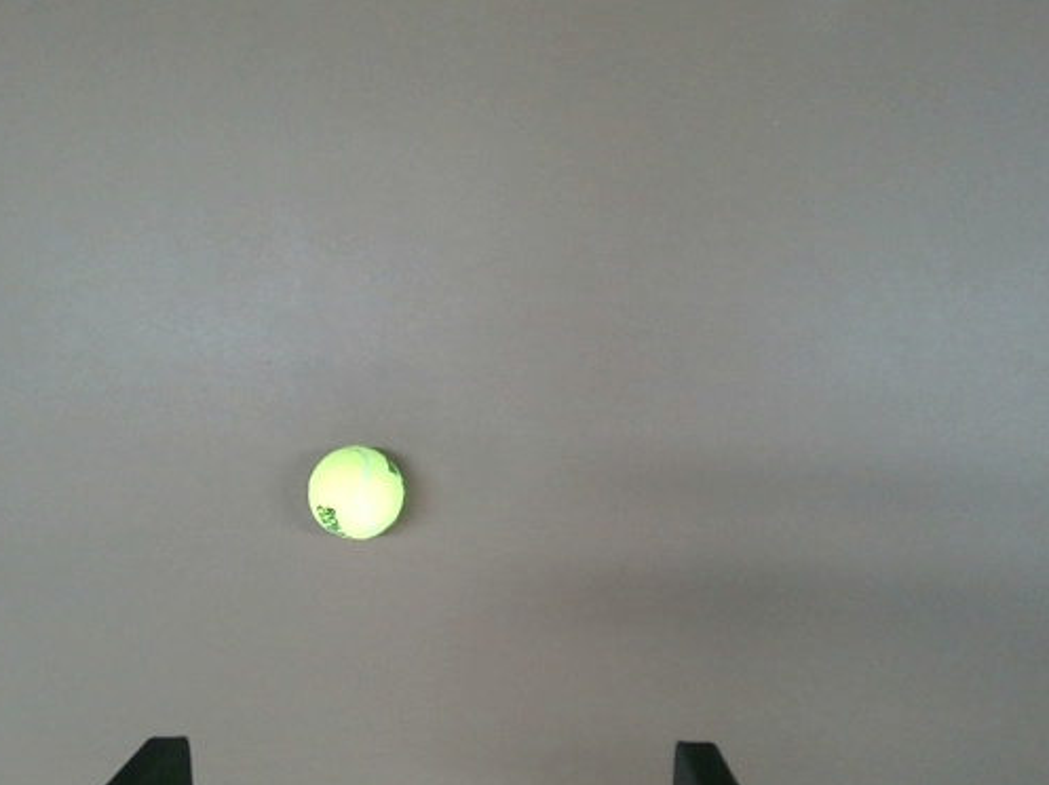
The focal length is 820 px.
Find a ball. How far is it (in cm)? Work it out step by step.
Pixel: (357, 490)
Edge pixels: (309, 492), (404, 492)
Span in the image = 404 - 309 = 95 px
Real span: about 6.8 cm
Distance from the camera = focal length * real span / span in the image = 820 * 6.8 / 95 = 58.7 cm
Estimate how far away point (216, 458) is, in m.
0.631
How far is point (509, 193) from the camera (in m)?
0.606
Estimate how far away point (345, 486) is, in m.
0.580
